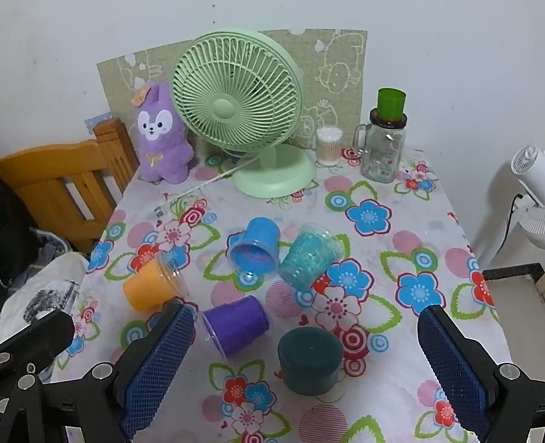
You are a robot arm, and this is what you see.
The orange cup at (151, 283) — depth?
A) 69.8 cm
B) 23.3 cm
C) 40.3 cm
C
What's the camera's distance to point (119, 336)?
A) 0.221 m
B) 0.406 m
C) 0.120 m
B
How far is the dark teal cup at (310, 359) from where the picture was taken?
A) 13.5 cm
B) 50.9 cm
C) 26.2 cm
C
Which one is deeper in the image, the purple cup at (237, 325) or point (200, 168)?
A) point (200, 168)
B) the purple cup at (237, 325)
A
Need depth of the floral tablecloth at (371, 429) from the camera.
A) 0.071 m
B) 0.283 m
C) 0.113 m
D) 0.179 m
B
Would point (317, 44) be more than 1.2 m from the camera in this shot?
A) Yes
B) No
B
